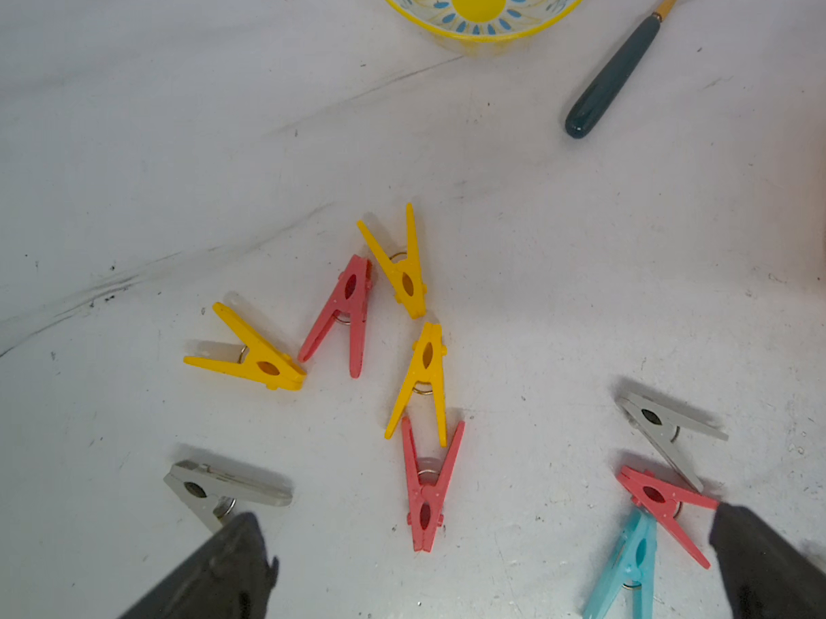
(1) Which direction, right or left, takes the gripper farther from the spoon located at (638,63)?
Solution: left
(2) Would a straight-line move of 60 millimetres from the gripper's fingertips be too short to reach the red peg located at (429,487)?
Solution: yes
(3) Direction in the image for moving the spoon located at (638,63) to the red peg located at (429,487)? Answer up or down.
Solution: down
